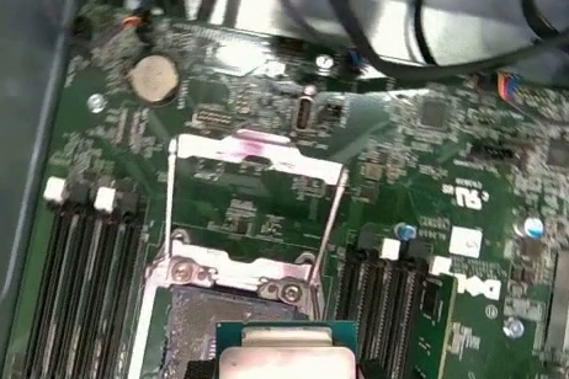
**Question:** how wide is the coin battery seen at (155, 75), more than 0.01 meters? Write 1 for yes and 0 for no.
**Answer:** 1

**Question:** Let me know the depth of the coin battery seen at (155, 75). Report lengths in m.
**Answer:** about 0.208 meters

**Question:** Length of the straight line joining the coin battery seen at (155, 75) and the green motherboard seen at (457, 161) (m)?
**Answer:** about 0.136 meters

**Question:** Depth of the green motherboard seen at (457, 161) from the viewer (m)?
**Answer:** about 0.214 meters

